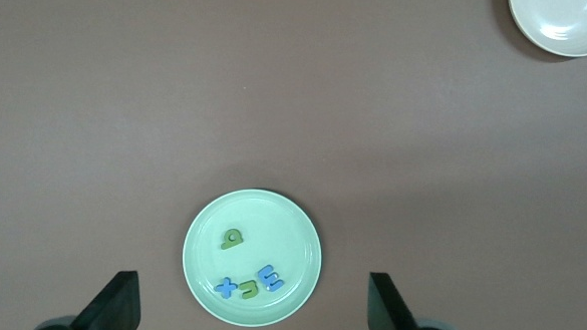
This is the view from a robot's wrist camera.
### How much more forward travel do the fingers need to be level with the green plate at 251,246?
a) 23cm
b) 132cm
c) 74cm
d) 41cm
d

### Would lining up on the green plate at 251,246 mean heading right?
a) Yes
b) No
b

